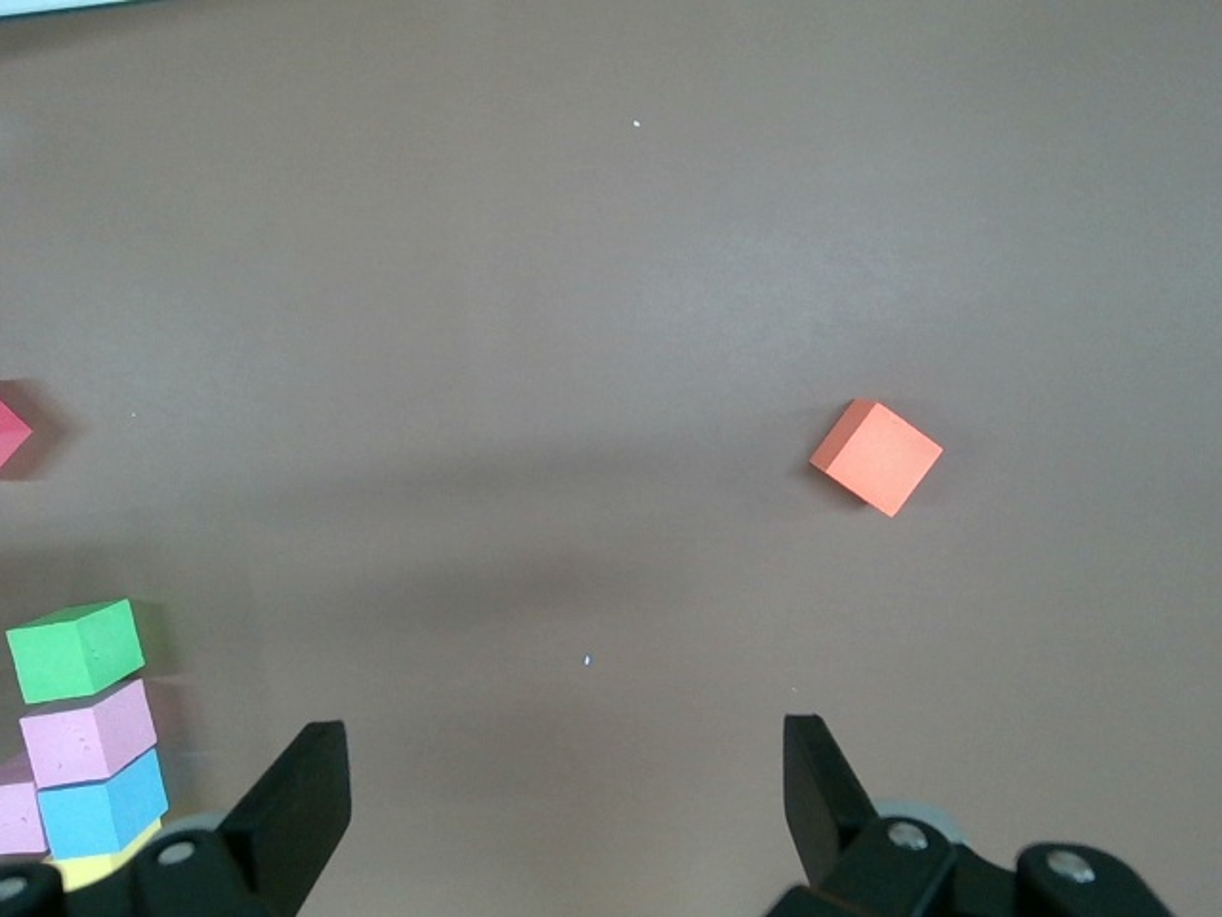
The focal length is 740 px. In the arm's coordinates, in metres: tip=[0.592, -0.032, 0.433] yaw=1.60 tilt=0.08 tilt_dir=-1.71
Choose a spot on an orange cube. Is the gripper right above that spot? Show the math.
Orange cube: at (875, 453)
Spot straight below the gripper: (640, 479)
Offset right in the picture ≈ 0.171 m
Offset up in the picture ≈ 0.024 m
Picture right, in the arm's axes = (cos(yaw), sin(yaw)) = (cos(1.60), sin(1.60)) = (-0.029, 1.000)
Picture up, in the arm's axes = (-sin(yaw), cos(yaw)) = (-1.000, -0.029)
Move = offset right × picture right + offset up × picture up = 0.171 × (-0.029, 1.000) + 0.024 × (-1.000, -0.029) = (-0.029, 0.170) m
New position = tip + move = (0.592, -0.032) + (-0.029, 0.170) = (0.563, 0.138) m
Length of the move = √((-0.029)² + 0.170²) = 0.172 m
Lined up (within 0.02 m)? 0.172 ≥ 0.02, so no
